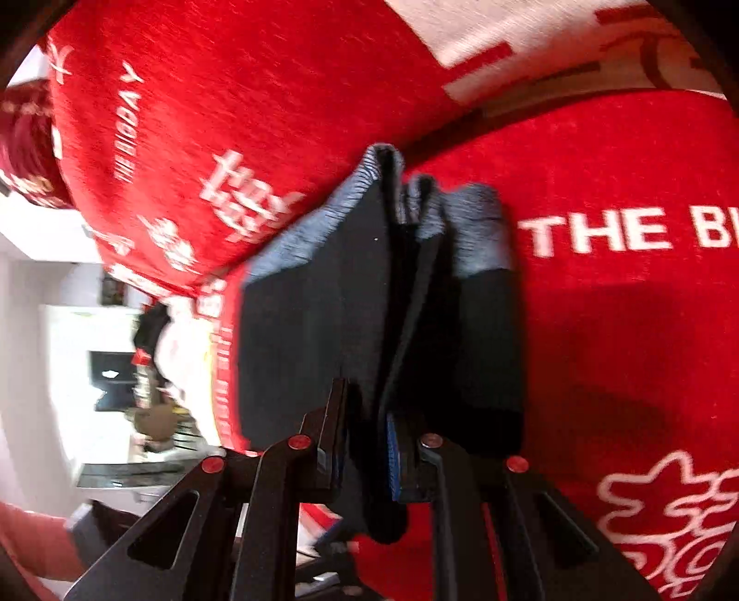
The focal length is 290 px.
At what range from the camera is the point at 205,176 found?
0.30 metres

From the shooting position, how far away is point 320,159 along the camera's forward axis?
239 millimetres

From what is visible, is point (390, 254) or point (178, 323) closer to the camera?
point (390, 254)

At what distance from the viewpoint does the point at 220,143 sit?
24.4cm

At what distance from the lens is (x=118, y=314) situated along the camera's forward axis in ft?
8.66

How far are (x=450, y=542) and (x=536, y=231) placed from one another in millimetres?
176

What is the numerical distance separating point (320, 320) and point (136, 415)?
3.87 metres

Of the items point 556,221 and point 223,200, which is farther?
point 223,200

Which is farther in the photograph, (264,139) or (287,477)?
(264,139)

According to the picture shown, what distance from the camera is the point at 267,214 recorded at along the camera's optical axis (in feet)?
1.12

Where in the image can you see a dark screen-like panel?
[111,379]

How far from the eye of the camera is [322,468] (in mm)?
70

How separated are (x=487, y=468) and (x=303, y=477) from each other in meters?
0.05

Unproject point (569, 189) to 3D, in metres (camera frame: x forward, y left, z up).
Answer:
(0.135, -0.133, 0.082)

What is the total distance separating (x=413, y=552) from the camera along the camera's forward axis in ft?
0.57

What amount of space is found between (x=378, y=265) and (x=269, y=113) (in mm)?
189

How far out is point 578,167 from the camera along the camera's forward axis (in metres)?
0.13

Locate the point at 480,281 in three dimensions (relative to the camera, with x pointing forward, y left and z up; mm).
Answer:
(138, -60, 18)
